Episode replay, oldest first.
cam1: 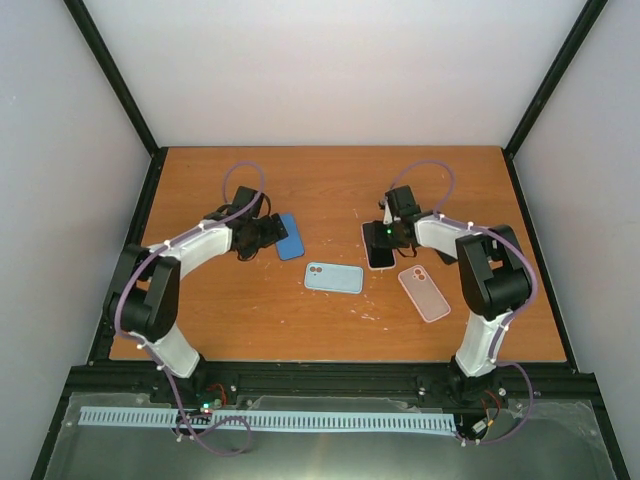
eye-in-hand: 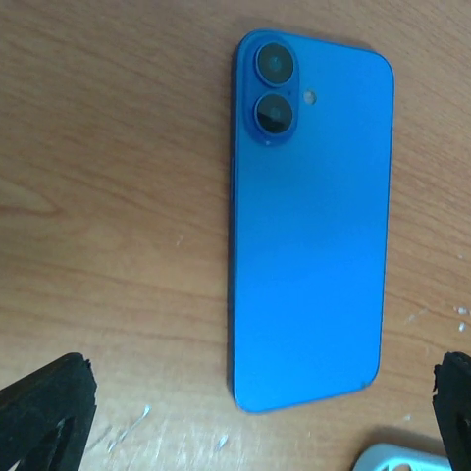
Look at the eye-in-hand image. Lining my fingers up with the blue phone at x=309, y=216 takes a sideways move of 2 cm right.
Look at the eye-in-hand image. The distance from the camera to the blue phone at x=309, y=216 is 15 cm.
